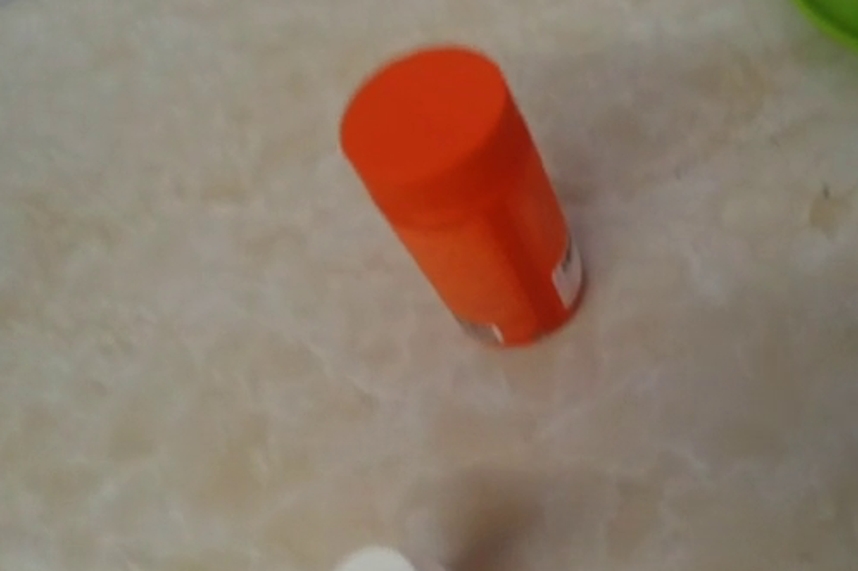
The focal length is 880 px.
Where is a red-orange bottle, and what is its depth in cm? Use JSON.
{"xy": [434, 131], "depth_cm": 24.0}
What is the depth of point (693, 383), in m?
0.30
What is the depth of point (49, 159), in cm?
47.2
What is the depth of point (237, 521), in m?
0.33
